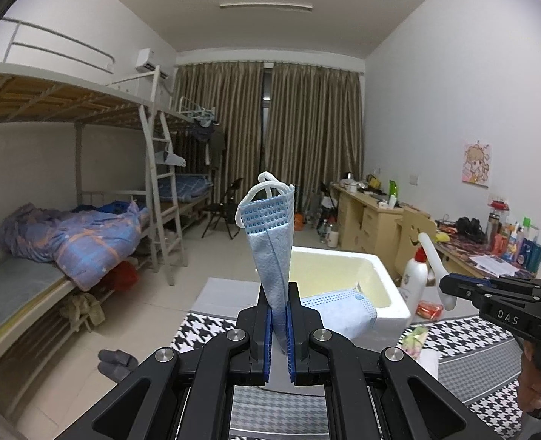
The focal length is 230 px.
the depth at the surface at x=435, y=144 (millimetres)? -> Approximately 1686 millimetres.
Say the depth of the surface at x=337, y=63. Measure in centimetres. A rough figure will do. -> The depth is 333 centimetres.
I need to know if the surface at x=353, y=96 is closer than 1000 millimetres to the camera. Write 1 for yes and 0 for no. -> 0
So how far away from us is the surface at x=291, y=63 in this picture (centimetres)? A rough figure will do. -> Looks like 333 centimetres.
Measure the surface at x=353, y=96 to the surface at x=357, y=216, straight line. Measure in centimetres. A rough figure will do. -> Best guess: 229 centimetres.
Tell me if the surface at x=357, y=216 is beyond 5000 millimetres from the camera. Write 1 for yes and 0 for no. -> 0
